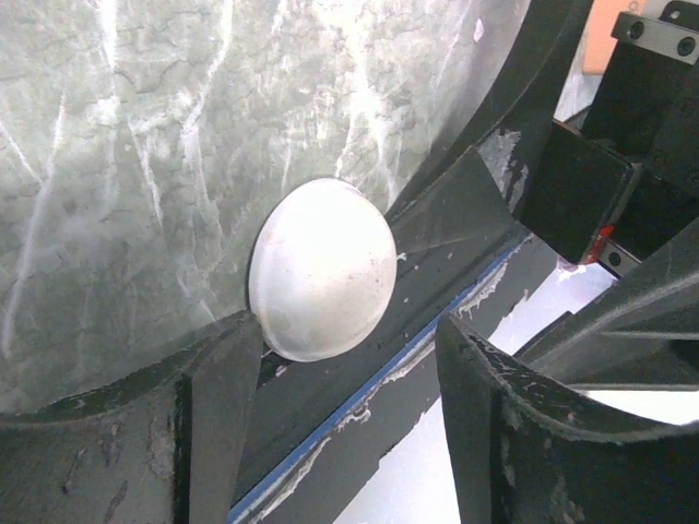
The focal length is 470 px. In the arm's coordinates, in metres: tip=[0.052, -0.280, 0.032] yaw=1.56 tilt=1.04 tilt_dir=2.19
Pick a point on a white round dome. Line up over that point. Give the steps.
White round dome: at (326, 257)
Where the gripper would land: (336, 317)
Offset right in the picture ≈ -0.001 m
Offset up in the picture ≈ 0.020 m
Picture right, in the arm's axes = (cos(yaw), sin(yaw)) = (cos(1.56), sin(1.56)) = (0.011, 1.000)
Picture up, in the arm's axes = (-sin(yaw), cos(yaw)) = (-1.000, 0.011)
Move = offset right × picture right + offset up × picture up = -0.001 × (0.011, 1.000) + 0.020 × (-1.000, 0.011) = (-0.020, -0.001) m
Goal = tip + move = (0.052, -0.280) + (-0.020, -0.001) = (0.032, -0.281) m
Length of the move = √((-0.020)² + (-0.001)²) = 0.02002 m
Lined up already (within 0.02 m)? 0.02002 ≥ 0.02, so no
